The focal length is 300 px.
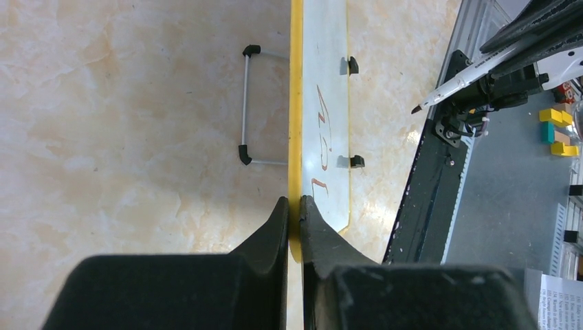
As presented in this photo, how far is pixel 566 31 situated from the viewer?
0.159 metres

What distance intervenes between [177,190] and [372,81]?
13.63 inches

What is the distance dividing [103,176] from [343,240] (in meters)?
0.301

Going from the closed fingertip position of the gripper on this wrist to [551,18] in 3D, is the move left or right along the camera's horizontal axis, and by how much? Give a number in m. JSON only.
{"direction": "right", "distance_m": 0.138}

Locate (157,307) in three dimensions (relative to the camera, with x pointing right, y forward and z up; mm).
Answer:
(-15, 32, -15)

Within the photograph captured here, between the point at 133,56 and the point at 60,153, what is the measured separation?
0.126m

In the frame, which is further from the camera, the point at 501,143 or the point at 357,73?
the point at 501,143

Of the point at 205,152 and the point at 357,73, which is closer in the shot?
the point at 205,152

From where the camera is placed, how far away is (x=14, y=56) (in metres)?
0.281

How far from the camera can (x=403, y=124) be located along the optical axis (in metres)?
0.512

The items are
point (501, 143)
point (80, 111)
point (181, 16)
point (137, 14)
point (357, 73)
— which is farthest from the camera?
point (501, 143)

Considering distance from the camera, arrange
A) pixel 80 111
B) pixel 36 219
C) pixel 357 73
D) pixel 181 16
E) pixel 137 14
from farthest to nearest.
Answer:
pixel 357 73, pixel 181 16, pixel 137 14, pixel 80 111, pixel 36 219

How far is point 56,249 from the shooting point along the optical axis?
279mm

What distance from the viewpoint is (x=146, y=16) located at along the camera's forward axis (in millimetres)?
338

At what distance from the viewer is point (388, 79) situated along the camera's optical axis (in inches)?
19.97

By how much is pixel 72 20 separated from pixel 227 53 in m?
0.162

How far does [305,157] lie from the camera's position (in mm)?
154

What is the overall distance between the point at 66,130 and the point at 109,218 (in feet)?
0.318

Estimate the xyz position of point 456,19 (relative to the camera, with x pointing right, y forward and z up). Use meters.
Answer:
(0.338, 0.618, 0.306)

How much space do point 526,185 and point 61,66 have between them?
85.7 cm

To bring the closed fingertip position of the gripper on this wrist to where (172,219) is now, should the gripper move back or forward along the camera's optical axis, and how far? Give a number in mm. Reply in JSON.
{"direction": "forward", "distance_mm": 179}

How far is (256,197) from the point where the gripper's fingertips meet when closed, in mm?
233

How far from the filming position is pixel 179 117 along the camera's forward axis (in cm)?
34.3

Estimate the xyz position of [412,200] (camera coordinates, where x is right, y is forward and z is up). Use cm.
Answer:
(19.5, 50.0, -6.0)

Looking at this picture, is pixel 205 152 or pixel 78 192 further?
pixel 205 152

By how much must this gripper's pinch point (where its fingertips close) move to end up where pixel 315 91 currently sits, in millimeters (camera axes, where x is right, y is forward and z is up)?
(12, 37, 65)

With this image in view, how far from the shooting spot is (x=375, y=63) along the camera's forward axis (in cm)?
49.6
